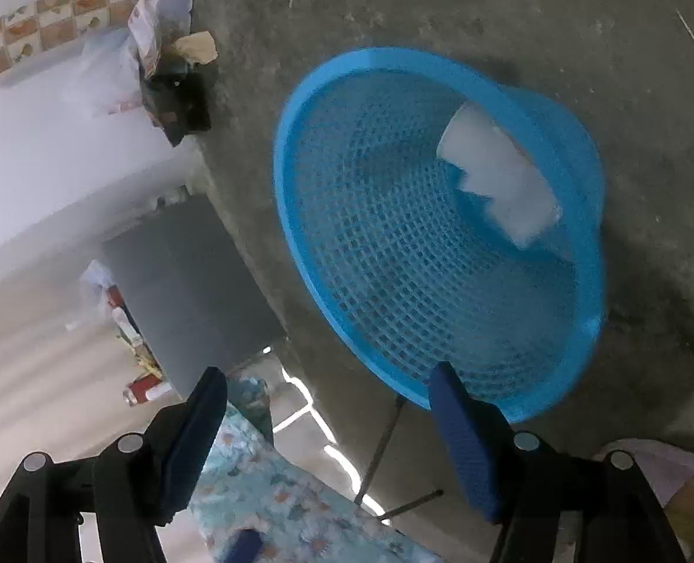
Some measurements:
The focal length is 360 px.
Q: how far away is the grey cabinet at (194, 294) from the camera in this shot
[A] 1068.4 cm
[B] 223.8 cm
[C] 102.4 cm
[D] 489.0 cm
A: C
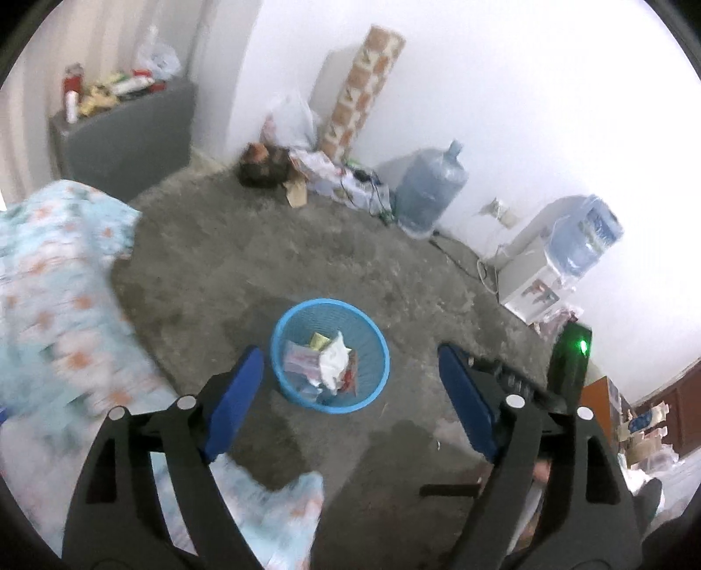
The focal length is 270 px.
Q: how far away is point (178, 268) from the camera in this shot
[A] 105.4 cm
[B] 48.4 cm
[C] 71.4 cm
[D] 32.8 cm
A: C
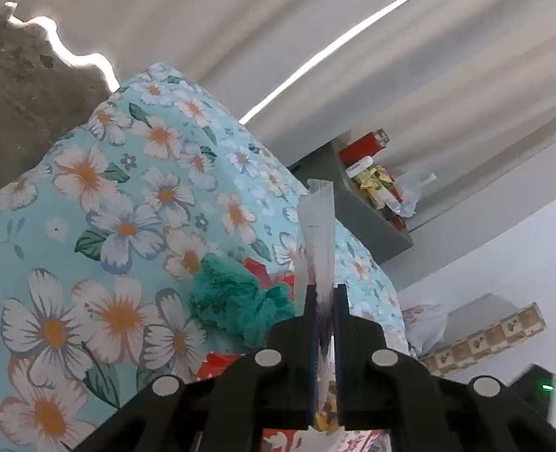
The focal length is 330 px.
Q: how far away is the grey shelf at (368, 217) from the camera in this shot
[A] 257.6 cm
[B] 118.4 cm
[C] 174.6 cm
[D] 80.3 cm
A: B
